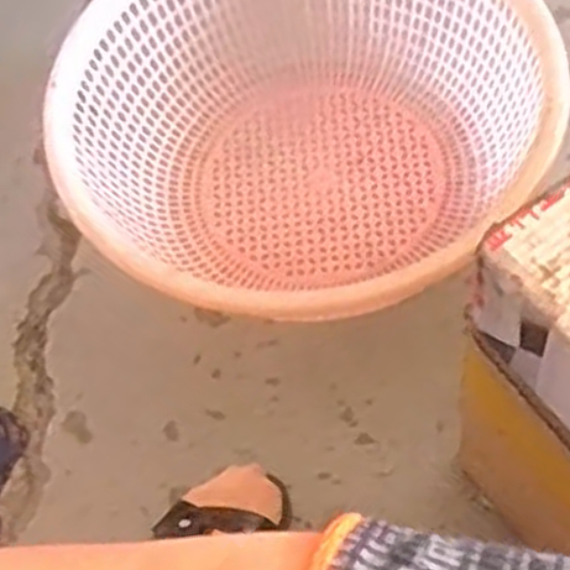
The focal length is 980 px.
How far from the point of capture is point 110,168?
861 mm

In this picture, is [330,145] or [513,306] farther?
[330,145]

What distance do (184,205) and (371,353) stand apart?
0.219 metres

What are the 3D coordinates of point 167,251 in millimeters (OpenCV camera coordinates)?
(-98, -26, 866)

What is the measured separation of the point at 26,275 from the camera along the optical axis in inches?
35.24

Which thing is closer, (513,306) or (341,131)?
(513,306)

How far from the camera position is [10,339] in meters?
0.866

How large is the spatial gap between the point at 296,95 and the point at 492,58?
198 millimetres

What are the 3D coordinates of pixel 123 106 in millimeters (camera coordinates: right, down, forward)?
(-136, -150, 894)

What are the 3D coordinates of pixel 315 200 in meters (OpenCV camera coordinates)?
(0.030, -0.074, 0.905)

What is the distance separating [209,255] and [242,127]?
0.142 m

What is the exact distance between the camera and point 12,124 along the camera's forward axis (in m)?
0.979

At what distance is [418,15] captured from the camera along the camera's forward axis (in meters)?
0.919

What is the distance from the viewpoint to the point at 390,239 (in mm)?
871

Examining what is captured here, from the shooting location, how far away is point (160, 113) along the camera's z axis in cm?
92.3

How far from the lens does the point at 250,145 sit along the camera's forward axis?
948 mm

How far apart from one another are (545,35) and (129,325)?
41.9 cm

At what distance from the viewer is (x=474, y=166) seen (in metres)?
0.880

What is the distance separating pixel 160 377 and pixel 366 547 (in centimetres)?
63.5

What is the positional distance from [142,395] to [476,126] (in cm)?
37.8
